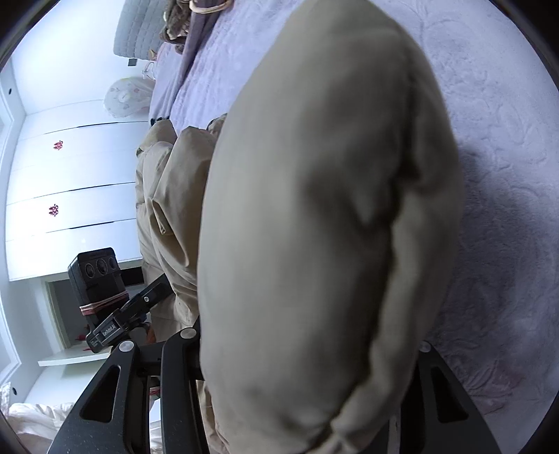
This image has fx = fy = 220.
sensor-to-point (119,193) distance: 1493 millimetres
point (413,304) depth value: 43 millimetres
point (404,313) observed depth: 43 millimetres
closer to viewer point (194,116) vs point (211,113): point (211,113)
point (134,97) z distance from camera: 1338 millimetres
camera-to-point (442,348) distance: 87 millimetres
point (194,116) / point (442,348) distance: 509 millimetres
